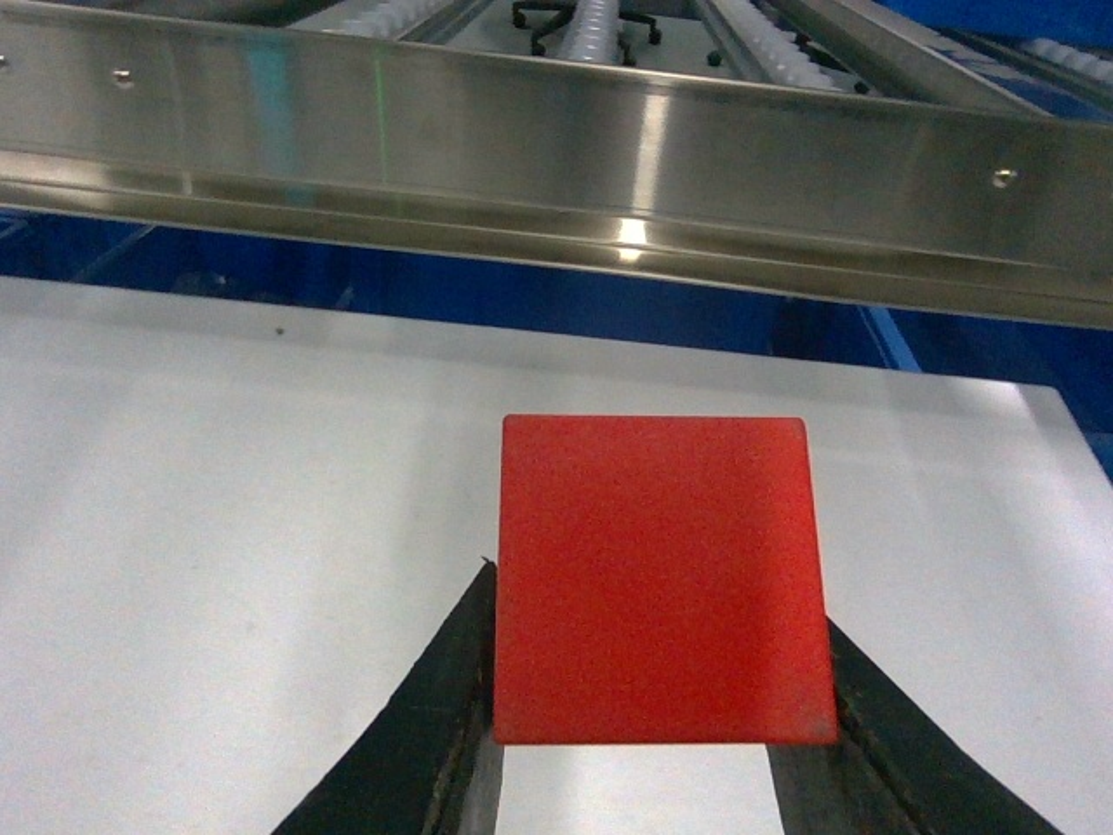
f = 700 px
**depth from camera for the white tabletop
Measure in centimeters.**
33.9 centimetres

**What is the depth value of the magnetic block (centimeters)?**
7.8 centimetres

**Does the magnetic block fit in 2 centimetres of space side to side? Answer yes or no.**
No

